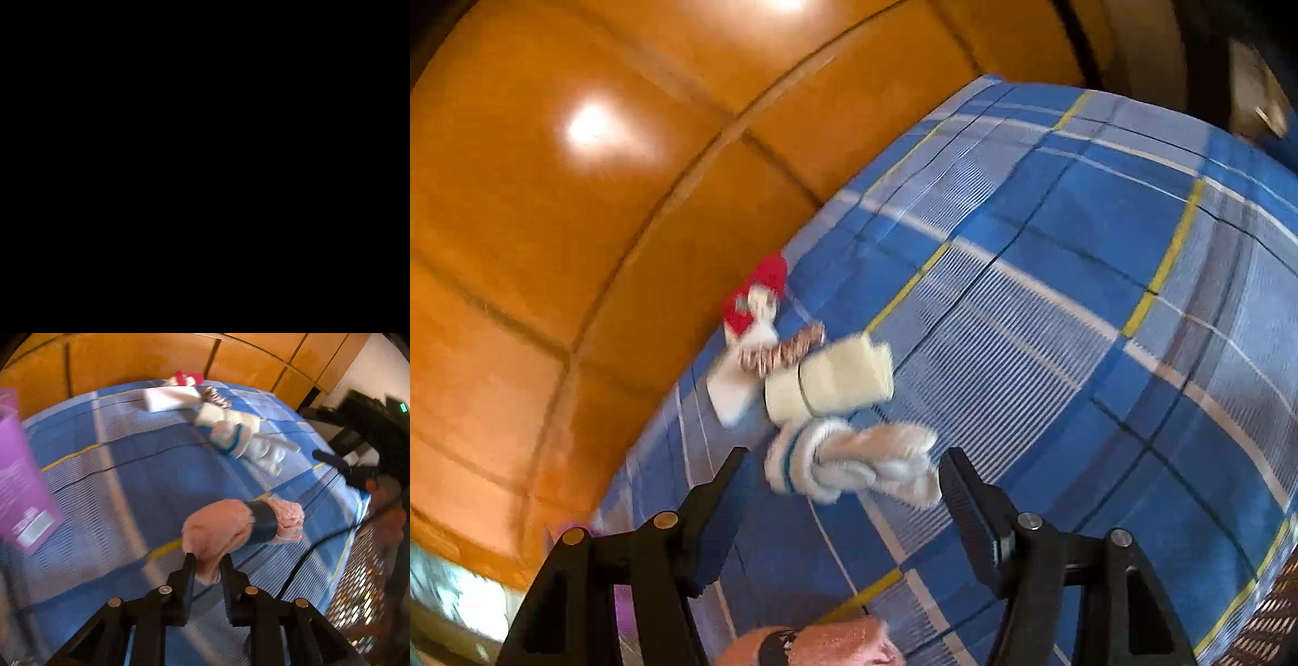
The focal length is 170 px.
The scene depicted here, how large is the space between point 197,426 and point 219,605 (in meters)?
0.251

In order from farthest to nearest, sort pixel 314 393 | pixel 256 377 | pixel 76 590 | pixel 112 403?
pixel 314 393, pixel 256 377, pixel 112 403, pixel 76 590

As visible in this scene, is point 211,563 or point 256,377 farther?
point 256,377

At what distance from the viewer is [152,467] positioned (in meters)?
0.187

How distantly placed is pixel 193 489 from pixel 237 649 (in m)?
0.172

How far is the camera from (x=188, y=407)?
0.889ft

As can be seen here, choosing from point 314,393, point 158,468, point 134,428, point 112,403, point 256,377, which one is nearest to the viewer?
point 158,468

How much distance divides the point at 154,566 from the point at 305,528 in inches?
7.81

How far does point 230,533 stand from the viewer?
0.111 meters

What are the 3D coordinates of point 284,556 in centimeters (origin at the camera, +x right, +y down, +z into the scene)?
(9.2, 6.5, 16.8)

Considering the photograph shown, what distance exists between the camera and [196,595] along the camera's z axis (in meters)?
0.124

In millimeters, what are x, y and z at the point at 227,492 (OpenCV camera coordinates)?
(26, -8, 196)

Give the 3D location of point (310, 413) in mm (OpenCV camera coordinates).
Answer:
(115, -98, 138)

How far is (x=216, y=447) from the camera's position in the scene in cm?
23.9

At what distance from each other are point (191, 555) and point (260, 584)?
0.087 m

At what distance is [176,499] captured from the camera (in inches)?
6.82

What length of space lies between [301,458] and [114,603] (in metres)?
0.387

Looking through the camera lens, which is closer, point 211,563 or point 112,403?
point 211,563

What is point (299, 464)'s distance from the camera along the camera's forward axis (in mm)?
297

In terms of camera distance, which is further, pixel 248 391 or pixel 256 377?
pixel 256 377

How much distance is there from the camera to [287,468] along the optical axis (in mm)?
272

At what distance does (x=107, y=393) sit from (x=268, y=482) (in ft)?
1.195

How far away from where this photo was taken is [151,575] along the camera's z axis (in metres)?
0.124
